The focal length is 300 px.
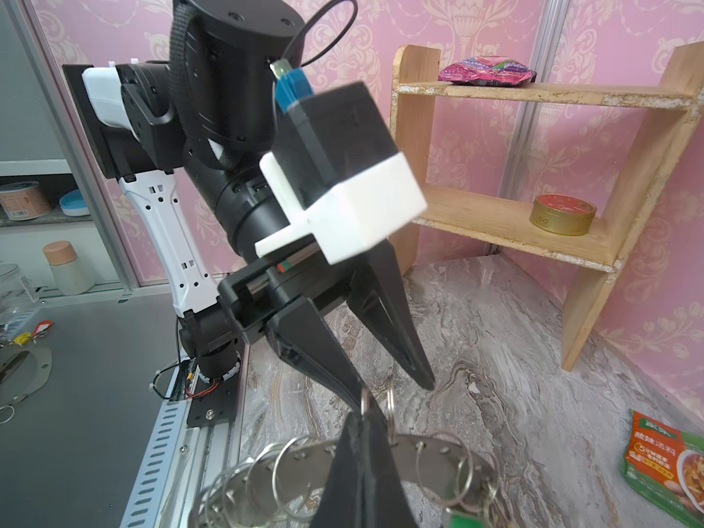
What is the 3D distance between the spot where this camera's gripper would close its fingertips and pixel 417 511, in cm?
38.1

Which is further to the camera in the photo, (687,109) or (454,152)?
(454,152)

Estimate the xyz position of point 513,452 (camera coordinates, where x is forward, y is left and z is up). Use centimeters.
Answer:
(43.1, -23.7, -25.8)

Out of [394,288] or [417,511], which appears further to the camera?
[417,511]

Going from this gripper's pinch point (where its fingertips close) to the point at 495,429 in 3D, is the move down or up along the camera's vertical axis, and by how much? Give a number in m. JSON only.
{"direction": "down", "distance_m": 0.192}

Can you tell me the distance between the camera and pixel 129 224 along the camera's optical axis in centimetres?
69.7

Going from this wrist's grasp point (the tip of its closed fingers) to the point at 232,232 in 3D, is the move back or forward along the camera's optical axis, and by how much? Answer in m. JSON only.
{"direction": "forward", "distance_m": 0.092}

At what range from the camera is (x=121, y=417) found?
0.485 m

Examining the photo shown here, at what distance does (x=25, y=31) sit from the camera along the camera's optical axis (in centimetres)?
50.4

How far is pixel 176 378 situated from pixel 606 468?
2.263 ft

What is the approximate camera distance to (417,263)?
33.48 inches

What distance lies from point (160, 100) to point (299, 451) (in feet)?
0.752

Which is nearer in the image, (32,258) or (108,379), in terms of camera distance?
(108,379)

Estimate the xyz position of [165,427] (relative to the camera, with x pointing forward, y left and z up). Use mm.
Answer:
(471, 286, -235)

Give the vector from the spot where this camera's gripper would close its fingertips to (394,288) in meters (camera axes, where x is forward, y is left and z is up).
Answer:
(0.073, -0.022, 0.036)

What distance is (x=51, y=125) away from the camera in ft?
1.852

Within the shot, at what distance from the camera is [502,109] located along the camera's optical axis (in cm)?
74.1

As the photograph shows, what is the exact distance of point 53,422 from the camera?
0.479 meters

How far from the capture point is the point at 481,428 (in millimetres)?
461

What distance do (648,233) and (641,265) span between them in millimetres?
59

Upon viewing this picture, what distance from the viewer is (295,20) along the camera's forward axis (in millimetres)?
163

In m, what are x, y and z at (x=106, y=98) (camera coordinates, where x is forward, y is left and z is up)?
(0.312, 0.253, 0.161)

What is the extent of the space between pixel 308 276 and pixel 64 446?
54.4 cm

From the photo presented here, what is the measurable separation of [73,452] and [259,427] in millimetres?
257

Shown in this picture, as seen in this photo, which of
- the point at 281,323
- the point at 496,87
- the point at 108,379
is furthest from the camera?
the point at 108,379

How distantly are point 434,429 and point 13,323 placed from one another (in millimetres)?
874

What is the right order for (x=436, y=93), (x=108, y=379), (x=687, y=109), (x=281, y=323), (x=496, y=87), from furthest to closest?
(x=108, y=379), (x=436, y=93), (x=496, y=87), (x=687, y=109), (x=281, y=323)
